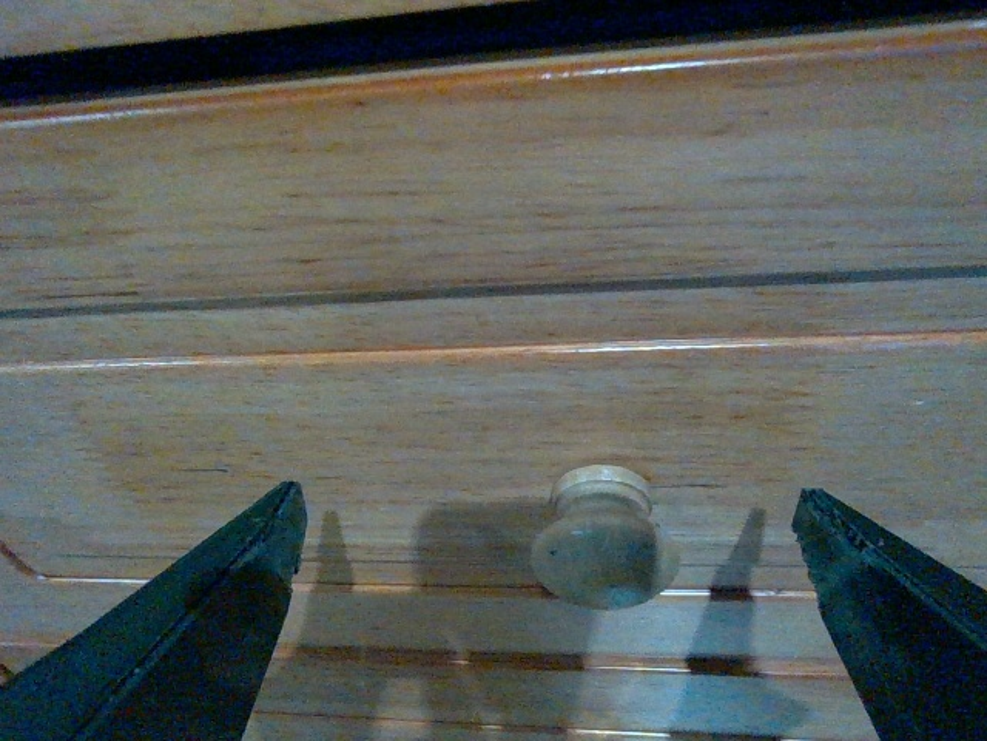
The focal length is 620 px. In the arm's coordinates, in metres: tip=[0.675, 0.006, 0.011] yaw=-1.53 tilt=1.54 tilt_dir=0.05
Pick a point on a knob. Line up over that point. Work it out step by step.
Knob: pixel (603, 545)
Where the gripper would land: (546, 508)
Gap right in the image: about 0.009 m
Gap up in the image: about 0.001 m
Image right, in the arm's axes = (cos(yaw), sin(yaw)) = (cos(-1.53), sin(-1.53)) = (0.041, -0.999)
Image up, in the arm's axes = (-sin(yaw), cos(yaw)) = (0.999, 0.041)
Move = gap right * image right + gap up * image up = 0.009 * (0.041, -0.999) + 0.001 * (0.999, 0.041) = (0.001, -0.009) m
Target = tip + move = (0.675, 0.006) + (0.001, -0.009) = (0.676, -0.003) m
Length of the move = sqrt(0.001^2 + (-0.009)^2) = 0.009 m
Lined up to begin with (within 0.02 m)? 0.009 < 0.02, so yes
